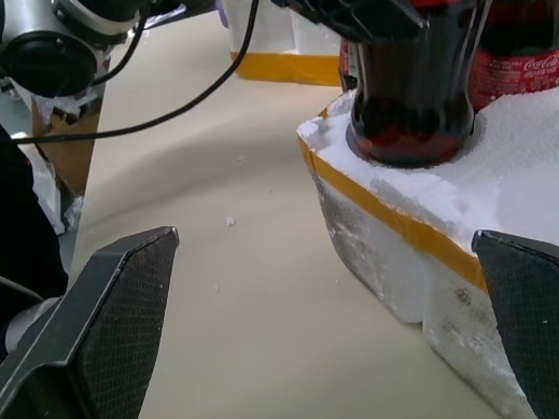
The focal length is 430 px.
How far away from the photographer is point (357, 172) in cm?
19.8

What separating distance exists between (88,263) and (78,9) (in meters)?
0.296

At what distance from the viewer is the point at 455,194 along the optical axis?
0.587 ft

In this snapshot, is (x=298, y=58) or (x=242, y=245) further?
(x=298, y=58)

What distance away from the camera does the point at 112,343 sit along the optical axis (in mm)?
65

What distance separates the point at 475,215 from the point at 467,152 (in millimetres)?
46

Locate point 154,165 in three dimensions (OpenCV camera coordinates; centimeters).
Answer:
(-12.5, -4.4, 42.1)

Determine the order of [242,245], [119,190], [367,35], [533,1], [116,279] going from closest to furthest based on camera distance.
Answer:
1. [116,279]
2. [367,35]
3. [533,1]
4. [242,245]
5. [119,190]

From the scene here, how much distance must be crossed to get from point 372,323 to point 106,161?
1.075 ft

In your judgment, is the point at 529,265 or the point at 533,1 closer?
the point at 529,265

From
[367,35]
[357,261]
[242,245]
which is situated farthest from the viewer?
[242,245]

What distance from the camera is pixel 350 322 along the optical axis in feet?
0.856

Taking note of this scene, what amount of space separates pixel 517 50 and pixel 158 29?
618 millimetres

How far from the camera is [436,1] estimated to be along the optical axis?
0.145 m

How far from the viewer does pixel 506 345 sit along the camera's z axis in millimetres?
89

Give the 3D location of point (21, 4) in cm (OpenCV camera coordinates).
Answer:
(-18.8, -14.9, 30.0)

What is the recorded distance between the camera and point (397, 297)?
0.234 metres

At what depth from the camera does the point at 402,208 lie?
0.577 feet

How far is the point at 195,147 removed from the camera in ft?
1.414

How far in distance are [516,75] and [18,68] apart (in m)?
0.332

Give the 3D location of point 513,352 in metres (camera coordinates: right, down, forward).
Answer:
(0.047, 0.029, 0.086)

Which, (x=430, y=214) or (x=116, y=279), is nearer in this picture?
(x=116, y=279)

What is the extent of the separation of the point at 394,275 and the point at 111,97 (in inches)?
18.32
